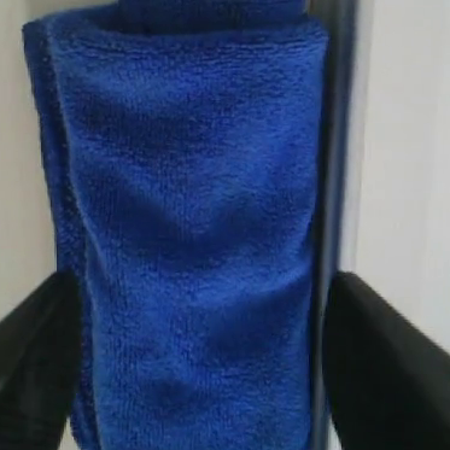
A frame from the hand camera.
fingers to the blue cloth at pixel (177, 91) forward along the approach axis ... 3.2 cm
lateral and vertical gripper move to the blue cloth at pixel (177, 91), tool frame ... 0.6 cm left / 3.8 cm up
